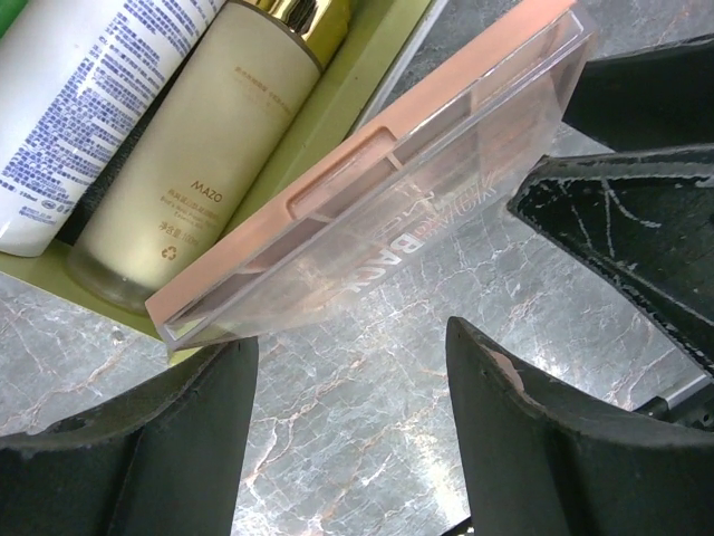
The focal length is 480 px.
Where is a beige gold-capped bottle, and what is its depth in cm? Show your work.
Position in the image: (269, 44)
Endpoints: (161, 108), (260, 170)
Span in the image = sqrt((260 - 161)^2 + (170 - 108)^2) = 117 px
Real span ≈ 3.9 cm
Distance from the camera = focal length * real span / span in the image = 480 * 3.9 / 117 = 16.0 cm
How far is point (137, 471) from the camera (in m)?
0.064
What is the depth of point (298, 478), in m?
0.269
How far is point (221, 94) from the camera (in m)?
0.164
